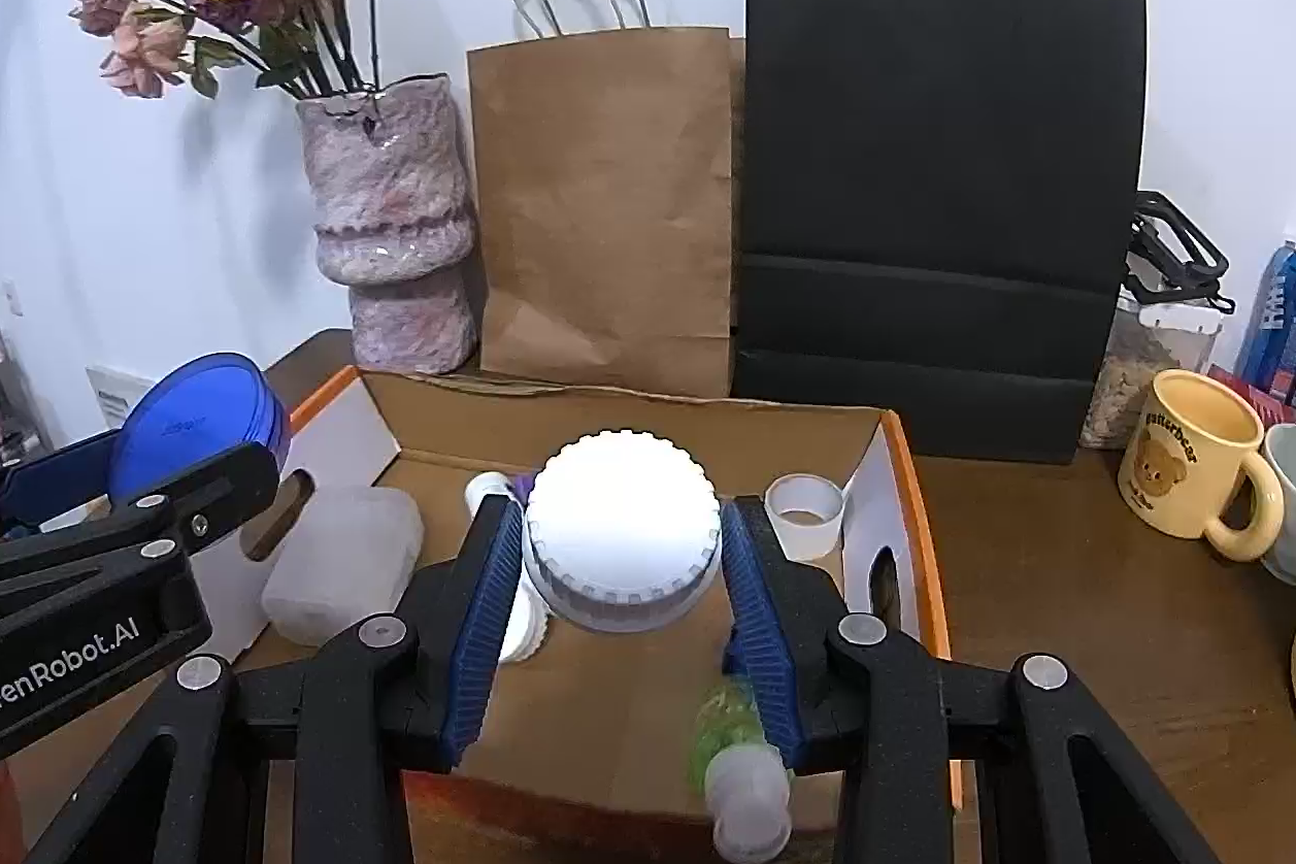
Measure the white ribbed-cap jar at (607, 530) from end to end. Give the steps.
True span ≈ 3.5 cm
Opposite edges: (528, 530), (720, 530)
Span in the image = 720 - 528 = 192 px
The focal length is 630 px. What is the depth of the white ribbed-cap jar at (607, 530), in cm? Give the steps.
Depth = focal length × true span / span in the image = 630 × 3.5 / 192 = 11.5 cm
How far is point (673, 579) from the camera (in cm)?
10.6
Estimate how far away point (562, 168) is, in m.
0.439
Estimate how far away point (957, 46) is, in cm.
29.1
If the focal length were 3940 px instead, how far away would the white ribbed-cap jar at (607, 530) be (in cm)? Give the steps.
Depth = focal length × true span / span in the image = 3940 × 3.5 / 192 = 71.8 cm
